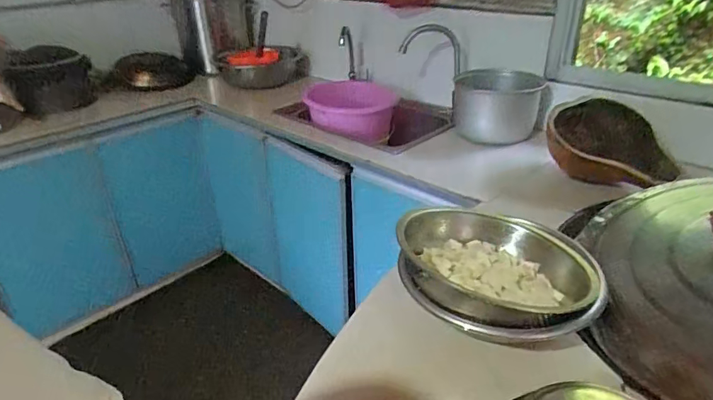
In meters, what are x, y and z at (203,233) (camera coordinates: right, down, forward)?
(-0.596, 0.131, 1.824)

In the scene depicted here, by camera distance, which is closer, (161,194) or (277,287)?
(161,194)

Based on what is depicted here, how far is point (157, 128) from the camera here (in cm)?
158.3

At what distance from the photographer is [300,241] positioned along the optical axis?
67.20 inches

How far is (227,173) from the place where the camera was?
1.684 m

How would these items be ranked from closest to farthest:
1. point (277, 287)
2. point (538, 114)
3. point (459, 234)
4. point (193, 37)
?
point (459, 234), point (538, 114), point (277, 287), point (193, 37)

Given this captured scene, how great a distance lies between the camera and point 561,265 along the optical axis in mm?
690

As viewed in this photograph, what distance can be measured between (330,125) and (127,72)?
0.848 meters

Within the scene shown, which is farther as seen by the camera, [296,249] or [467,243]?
[296,249]

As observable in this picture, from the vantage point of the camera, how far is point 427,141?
48.80 inches

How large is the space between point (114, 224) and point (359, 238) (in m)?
0.869

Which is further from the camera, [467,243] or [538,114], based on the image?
[538,114]

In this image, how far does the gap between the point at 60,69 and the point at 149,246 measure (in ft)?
2.268

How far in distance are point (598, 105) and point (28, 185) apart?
1.588 metres

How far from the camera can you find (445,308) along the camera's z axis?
63.2cm

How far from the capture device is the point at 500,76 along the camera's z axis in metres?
1.289

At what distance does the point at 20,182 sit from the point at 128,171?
0.986ft

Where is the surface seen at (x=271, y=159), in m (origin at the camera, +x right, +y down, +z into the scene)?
(-0.278, -0.132, 1.529)

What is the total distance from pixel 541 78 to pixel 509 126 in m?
0.146

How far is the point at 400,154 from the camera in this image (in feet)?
4.073

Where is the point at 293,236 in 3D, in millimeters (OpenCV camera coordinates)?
(-231, 134, 1714)

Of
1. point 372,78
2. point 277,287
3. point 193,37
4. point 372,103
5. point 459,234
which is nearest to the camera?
point 459,234

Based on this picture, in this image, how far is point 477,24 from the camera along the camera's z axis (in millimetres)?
1197
